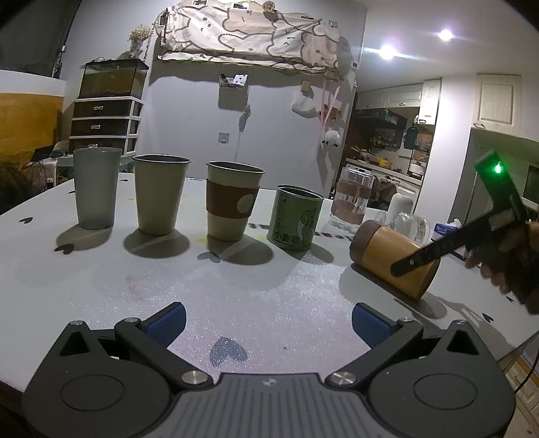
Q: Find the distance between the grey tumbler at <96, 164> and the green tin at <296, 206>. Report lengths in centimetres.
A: ~26.4 centimetres
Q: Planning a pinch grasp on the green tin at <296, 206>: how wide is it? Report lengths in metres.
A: ~0.064 metres
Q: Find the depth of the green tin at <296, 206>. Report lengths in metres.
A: ~0.323 metres
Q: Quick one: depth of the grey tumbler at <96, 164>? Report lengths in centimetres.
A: ~24.7 centimetres
